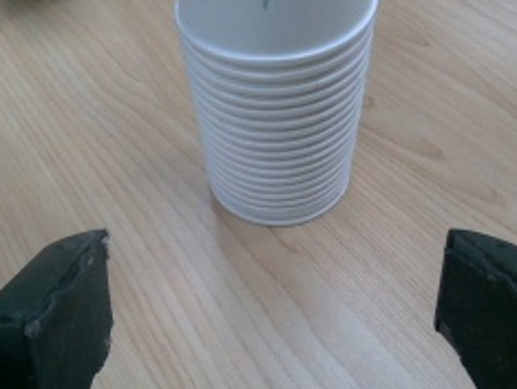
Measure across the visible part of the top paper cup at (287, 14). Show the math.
Actual size: about 6.1 cm
Edges: (180, 14), (365, 14)
Size in the image = 365 - 180 = 185 px
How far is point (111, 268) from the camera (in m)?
0.228
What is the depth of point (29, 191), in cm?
25.9
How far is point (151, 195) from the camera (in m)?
0.249
